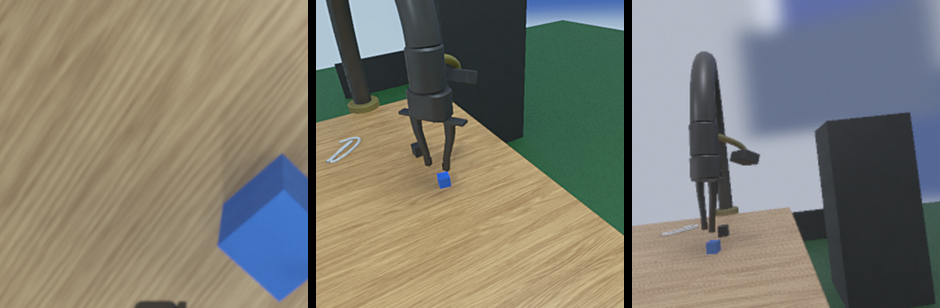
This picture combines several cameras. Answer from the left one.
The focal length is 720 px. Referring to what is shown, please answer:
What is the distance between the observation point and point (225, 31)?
169mm

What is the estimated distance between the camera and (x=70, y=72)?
0.587 feet

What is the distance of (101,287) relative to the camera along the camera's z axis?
0.203m

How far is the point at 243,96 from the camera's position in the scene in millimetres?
175

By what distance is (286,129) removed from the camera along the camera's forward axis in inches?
6.95

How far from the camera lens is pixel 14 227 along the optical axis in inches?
7.83
